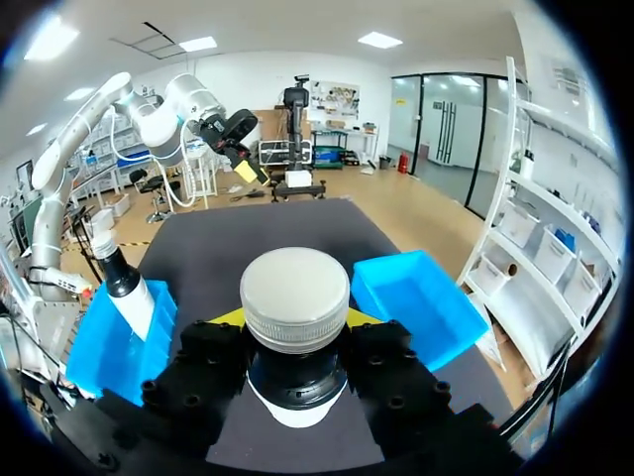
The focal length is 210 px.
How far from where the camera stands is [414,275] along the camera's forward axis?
0.40 meters

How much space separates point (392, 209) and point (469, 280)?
1.48 metres

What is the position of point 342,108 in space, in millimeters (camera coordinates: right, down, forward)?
(794, -2671, 3927)

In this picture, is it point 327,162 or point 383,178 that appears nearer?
point 383,178

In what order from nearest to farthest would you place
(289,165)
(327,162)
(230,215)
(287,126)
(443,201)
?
(230,215) < (287,126) < (289,165) < (443,201) < (327,162)

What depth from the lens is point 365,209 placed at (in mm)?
2463

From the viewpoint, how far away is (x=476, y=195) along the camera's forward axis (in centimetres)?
249.1

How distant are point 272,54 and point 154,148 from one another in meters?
4.27

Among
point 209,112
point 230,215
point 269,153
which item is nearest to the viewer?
point 209,112

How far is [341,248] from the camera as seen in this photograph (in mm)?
521

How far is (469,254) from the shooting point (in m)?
1.71

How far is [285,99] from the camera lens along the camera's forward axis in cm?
214.7

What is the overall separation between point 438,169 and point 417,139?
0.82 metres

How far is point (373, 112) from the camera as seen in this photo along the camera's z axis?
4.07 meters

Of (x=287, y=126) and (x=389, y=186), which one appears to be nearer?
(x=287, y=126)

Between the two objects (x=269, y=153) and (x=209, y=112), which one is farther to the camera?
(x=269, y=153)

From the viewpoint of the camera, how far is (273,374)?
0.08 meters

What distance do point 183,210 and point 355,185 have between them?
248.7cm

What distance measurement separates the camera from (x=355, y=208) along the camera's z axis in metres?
0.72

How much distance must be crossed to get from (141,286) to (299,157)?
2.52 m

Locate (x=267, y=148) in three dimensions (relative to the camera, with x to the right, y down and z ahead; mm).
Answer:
(-664, -1483, 3467)

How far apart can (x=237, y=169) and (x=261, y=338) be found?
34.4 centimetres

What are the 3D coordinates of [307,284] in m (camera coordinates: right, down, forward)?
(0.001, 0.020, 0.077)
